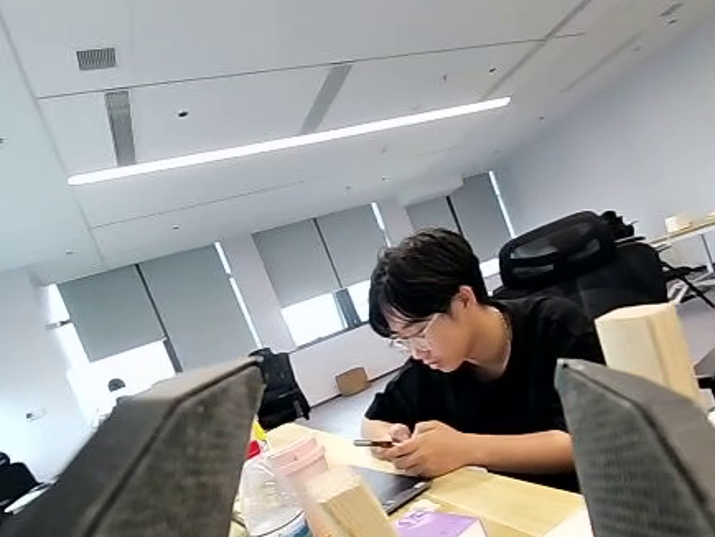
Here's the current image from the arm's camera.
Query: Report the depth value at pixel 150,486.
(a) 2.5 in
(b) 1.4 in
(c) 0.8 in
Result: a
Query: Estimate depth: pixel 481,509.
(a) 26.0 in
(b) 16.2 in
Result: a
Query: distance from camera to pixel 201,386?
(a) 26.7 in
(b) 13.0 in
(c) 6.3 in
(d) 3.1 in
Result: d
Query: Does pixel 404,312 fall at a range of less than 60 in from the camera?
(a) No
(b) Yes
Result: b
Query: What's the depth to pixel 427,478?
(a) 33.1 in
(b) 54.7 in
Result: a
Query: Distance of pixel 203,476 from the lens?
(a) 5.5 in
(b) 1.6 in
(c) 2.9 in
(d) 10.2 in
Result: c
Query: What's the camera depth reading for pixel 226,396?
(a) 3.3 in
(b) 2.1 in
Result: a
